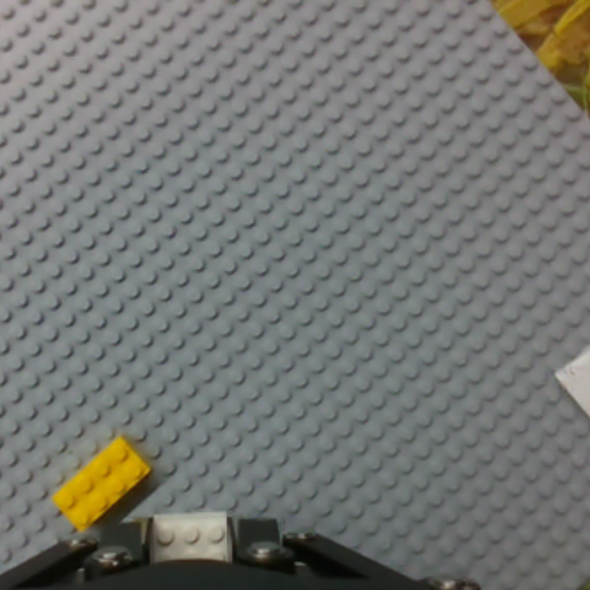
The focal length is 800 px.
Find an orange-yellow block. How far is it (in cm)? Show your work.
Location: (117, 468)
Endpoints: (65, 516), (135, 453)
Size in the image = √((135 - 65)² + (516 - 453)²) = 94 px
Physical size ≈ 3.2 cm
Distance from the camera = focal length × physical size / size in the image = 800 × 3.2 / 94 = 27.2 cm
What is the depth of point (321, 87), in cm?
28.6
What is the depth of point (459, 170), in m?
0.288
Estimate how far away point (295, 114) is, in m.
0.286
